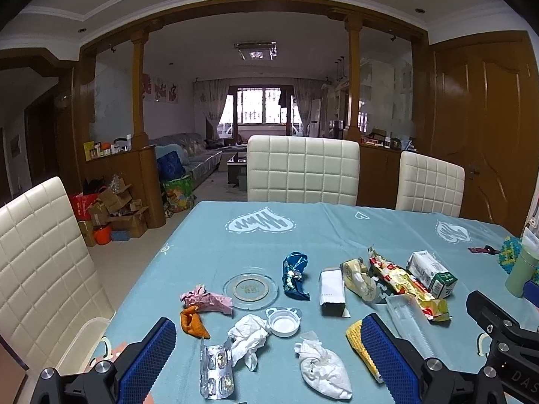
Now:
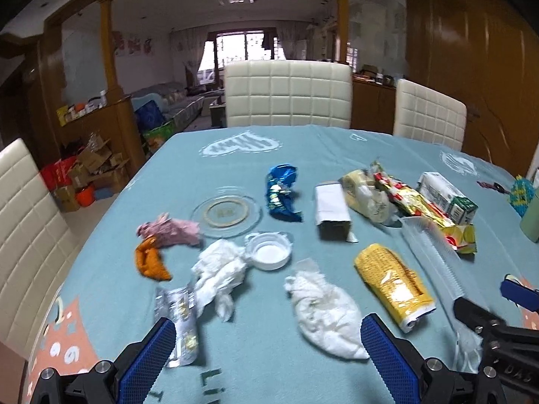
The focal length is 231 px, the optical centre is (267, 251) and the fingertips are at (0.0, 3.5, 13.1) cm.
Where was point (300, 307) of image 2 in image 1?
[304, 363]
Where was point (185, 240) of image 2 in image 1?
[220, 309]
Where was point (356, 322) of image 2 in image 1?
[341, 374]
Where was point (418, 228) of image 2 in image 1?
[401, 304]
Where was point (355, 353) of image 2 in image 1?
[341, 394]
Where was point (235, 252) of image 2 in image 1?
[261, 324]
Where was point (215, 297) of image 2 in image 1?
[246, 354]
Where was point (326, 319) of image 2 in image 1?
[321, 372]
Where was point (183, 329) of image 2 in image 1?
[221, 374]
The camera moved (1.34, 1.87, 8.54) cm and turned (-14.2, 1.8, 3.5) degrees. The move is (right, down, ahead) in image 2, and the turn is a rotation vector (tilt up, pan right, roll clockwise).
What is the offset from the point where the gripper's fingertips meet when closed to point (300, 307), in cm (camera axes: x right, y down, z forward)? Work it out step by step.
Match in image 1: (304, 363)
Lens distortion: too large to triangulate
Depth by eye ≈ 15.9 cm
Right of the camera = (x − centre x) × depth / focal length = (300 − 267) × 15.9 / 231 = 2.3 cm
Down from the camera = (y − centre y) × depth / focal length = (307 − 251) × 15.9 / 231 = 3.9 cm
From the fingertips = (right, down, depth) − fingertips = (2.3, 3.9, 15.9) − (0.0, 3.5, 13.1) = (2.3, 0.4, 2.8) cm
Between the fingers? no
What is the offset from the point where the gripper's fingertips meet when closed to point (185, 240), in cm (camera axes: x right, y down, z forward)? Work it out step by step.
Match in image 1: (220, 309)
Lens distortion: small
With the camera's turn undone = (220, 309) rotated by (14.2, -1.8, -3.5) degrees = (216, 254)
Shift in x = 216 − 185 = 31 px
Pixels from centre = 216 − 267 = -51 px
Depth = (focal length × move right − pixels from centre × move ahead) / shift = (231 × 1.34 − (-51) × 8.54) / 31 = (309.54 − (-435.54)) / 31 = 745.08 / 31 = 24.0 cm
Right of the camera ≈ -9.0 cm
Down from the camera ≈ -1.2 cm
From the fingertips = (right, down, depth) − fingertips = (-9.0, -1.2, 24.0) − (0.0, 3.5, 13.1) = (-9.0, -4.7, 10.9) cm
Between the fingers? no
